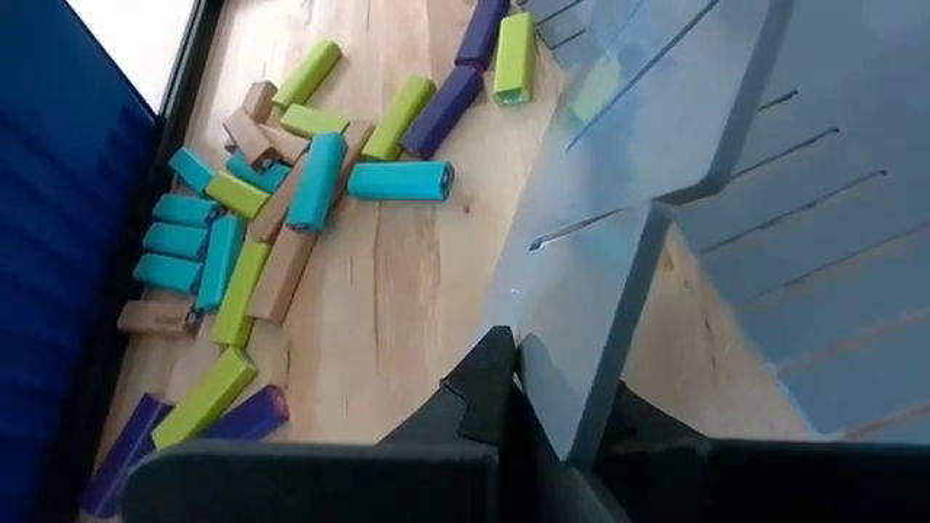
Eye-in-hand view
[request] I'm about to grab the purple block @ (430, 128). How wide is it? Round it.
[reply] About 3 cm.
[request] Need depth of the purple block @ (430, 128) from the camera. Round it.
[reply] I'd say 33 cm.
